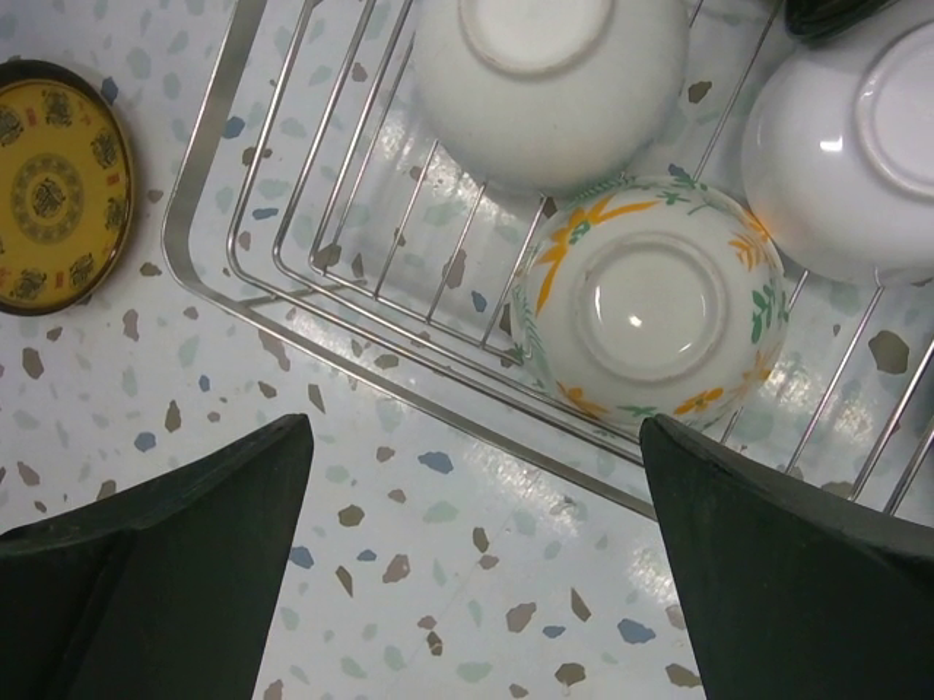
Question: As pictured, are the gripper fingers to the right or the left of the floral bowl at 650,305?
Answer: Left.

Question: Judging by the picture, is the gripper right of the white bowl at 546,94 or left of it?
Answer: Left.

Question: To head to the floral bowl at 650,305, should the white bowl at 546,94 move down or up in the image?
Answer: Down.

